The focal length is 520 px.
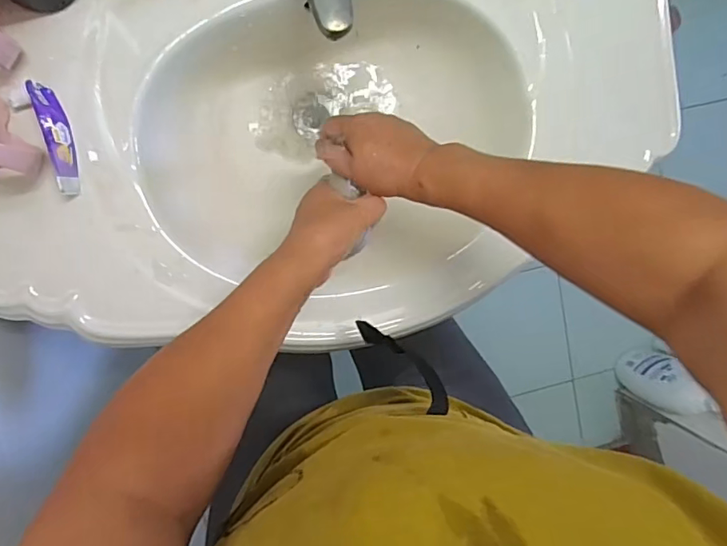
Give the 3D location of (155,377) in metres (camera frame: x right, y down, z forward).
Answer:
(-0.123, 0.061, 0.299)

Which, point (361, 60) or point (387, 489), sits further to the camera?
point (361, 60)

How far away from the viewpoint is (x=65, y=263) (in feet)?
1.543

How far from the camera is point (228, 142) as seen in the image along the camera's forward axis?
59.5cm

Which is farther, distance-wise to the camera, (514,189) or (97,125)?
(97,125)

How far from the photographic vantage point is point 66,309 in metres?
0.470

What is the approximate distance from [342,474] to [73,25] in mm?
445

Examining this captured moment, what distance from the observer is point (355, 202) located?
0.432 metres

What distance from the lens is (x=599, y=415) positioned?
1.458 metres

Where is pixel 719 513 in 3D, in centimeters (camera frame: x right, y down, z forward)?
(13.5, 9.1, 21.7)

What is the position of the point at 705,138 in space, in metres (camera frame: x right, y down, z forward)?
(1.019, -0.410, 1.625)

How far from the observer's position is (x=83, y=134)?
0.458 m

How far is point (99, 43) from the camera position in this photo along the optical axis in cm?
44.5

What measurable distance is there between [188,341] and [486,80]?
0.444 m

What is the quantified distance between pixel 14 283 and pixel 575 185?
1.570 feet

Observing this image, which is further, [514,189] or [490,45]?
[490,45]

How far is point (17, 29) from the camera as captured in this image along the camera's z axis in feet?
1.379

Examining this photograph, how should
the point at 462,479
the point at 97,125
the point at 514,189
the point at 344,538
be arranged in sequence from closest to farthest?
the point at 344,538, the point at 462,479, the point at 514,189, the point at 97,125

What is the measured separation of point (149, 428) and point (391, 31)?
50.8cm

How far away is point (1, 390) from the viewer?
0.513 metres

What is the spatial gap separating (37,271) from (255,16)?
12.86 inches

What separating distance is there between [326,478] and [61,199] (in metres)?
0.373

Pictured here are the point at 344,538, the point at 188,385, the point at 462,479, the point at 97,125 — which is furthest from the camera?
the point at 97,125
